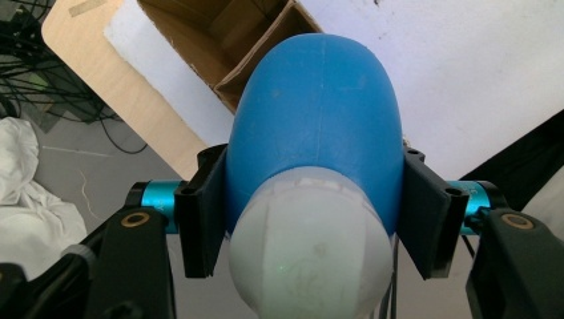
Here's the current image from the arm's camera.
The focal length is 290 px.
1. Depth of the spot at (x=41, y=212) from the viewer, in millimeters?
1320
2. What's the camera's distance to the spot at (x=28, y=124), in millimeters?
1232
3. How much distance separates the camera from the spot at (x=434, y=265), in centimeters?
8.1
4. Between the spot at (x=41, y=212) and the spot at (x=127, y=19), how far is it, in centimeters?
135.0
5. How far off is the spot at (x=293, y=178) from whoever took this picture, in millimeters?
71
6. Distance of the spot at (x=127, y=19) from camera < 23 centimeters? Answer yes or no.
No
